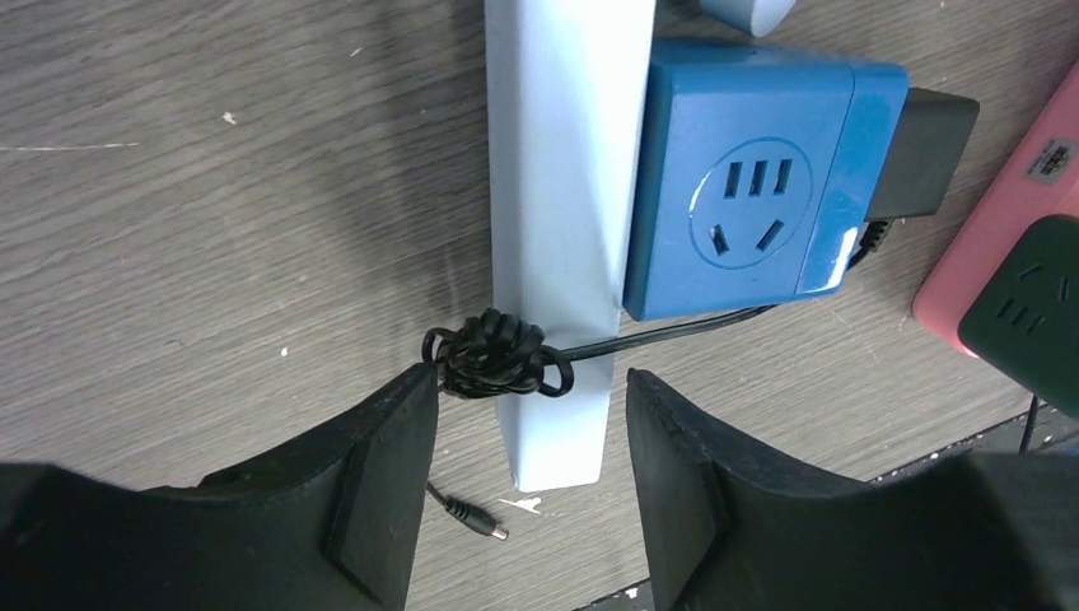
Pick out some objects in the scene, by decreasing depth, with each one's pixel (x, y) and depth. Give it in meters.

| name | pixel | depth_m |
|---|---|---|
| black bundled cable | [473, 517] | 0.234 |
| pink power strip | [1040, 180] | 0.204 |
| dark green plug adapter | [1023, 323] | 0.190 |
| black bundled cable | [874, 233] | 0.179 |
| black power adapter | [933, 131] | 0.148 |
| black bundled cable | [495, 353] | 0.128 |
| blue power socket | [758, 169] | 0.121 |
| white rectangular box | [566, 79] | 0.105 |

